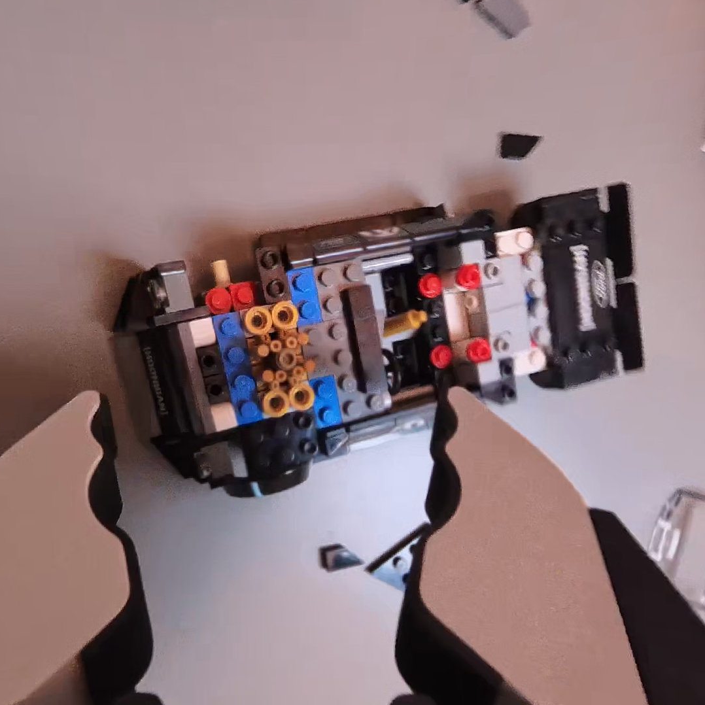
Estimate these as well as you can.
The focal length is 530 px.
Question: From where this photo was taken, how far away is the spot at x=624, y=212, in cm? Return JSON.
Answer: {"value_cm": 19.7}

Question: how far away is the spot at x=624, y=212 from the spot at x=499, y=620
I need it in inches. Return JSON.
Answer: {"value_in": 6.5}

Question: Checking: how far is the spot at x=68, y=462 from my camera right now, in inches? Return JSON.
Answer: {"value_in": 3.5}

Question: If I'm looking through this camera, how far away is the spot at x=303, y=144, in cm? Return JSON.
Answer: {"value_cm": 18.4}

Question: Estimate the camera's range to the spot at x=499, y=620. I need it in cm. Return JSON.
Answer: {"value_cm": 6.9}

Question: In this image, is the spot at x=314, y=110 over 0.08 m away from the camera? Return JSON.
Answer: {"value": true}

